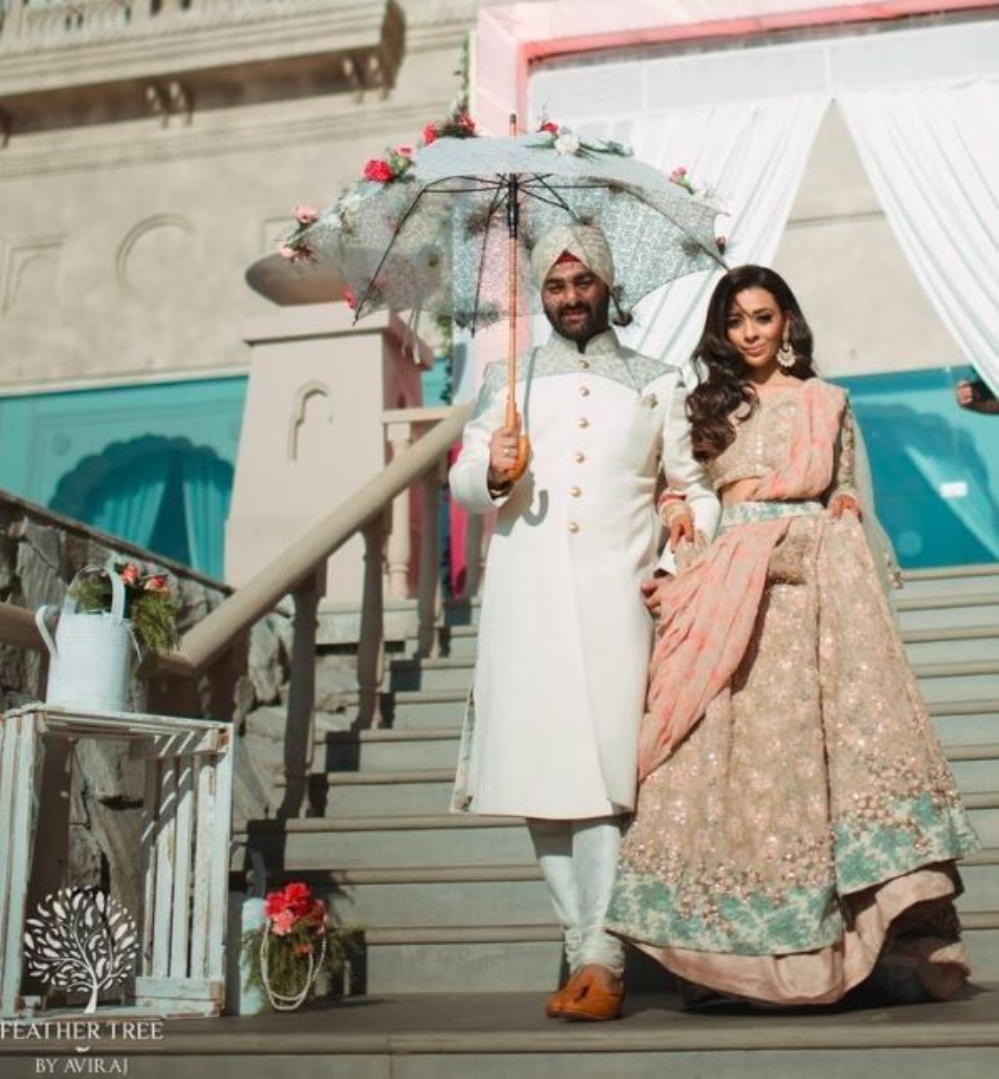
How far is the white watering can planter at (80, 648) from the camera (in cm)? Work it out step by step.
Edges: (89, 568), (107, 715)
True span ~ 32.3 cm
Span in pixels = sqrt((107 - 89)**2 + (715 - 568)**2) = 148 px
Focal length ~ 1430 px
Depth = focal length * true span / span in pixels = 1430 * 32.3 / 148 = 312.1 cm
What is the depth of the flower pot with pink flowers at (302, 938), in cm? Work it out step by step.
Edges: (298, 880), (298, 1010)
True span ~ 30.2 cm
Span in pixels = 1010 - 880 = 130 px
Depth = focal length * true span / span in pixels = 1430 * 30.2 / 130 = 332.2 cm
